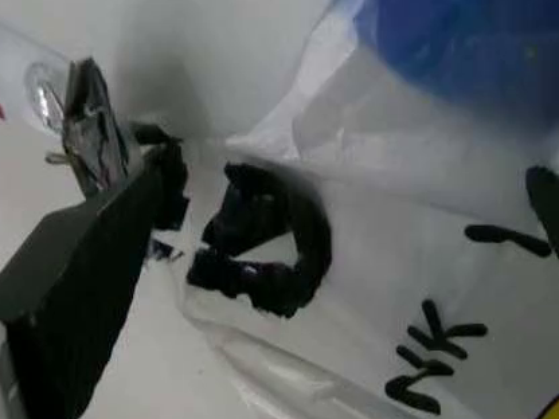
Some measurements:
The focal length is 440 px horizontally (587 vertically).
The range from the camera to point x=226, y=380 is 11 inches.
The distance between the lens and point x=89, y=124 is 7 inches.
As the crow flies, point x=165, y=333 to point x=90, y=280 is 8 inches.
